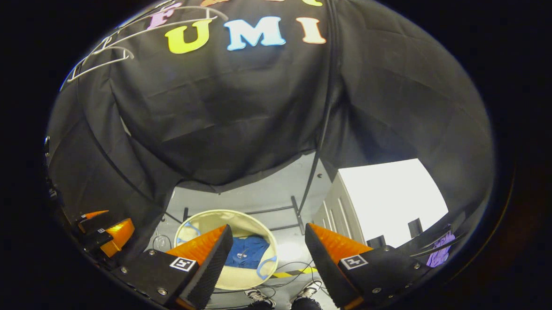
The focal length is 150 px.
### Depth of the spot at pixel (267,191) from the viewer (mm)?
about 1317 millimetres

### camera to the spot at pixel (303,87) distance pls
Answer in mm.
about 954 millimetres

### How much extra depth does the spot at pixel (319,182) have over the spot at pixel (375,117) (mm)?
about 558 millimetres

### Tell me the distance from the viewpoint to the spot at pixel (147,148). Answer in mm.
about 917 millimetres

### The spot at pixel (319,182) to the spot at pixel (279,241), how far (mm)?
about 694 millimetres

